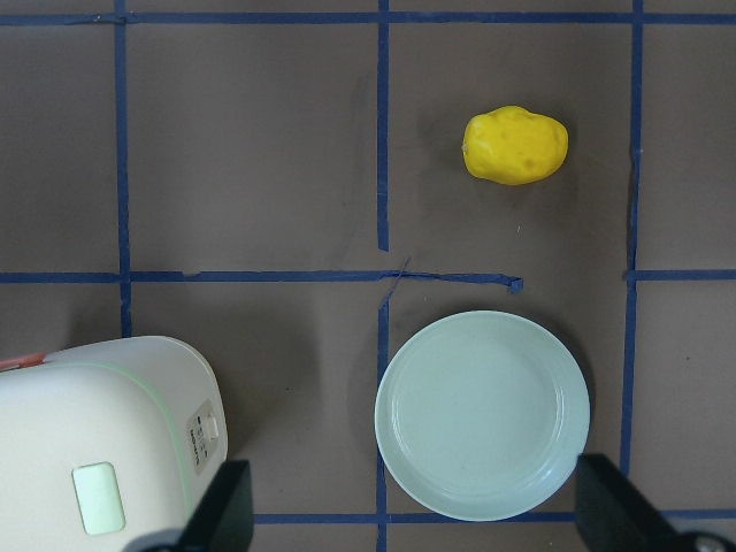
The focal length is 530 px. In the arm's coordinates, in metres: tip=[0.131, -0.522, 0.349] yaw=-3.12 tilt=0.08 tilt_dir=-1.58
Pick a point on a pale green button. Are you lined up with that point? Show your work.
Pale green button: pixel (96, 482)
Where the gripper would land: (384, 333)
Gap right in the picture ≈ -0.185 m
Gap up in the picture ≈ -0.068 m
Picture right, in the arm's axes = (cos(yaw), sin(yaw)) = (cos(-3.12), sin(-3.12)) = (-1.000, -0.022)
Picture up, in the arm's axes = (-sin(yaw), cos(yaw)) = (0.022, -1.000)
Move = gap right * picture right + gap up * picture up = -0.185 * (-1.000, -0.022) + (-0.068) * (0.022, -1.000) = (0.184, 0.072) m
Goal = tip + move = (0.131, -0.522) + (0.184, 0.072) = (0.315, -0.450) m
Distance to move = sqrt(0.184^2 + 0.072^2) = 0.198 m
Lined up (within 0.02 m)? 0.198 >= 0.02, so no
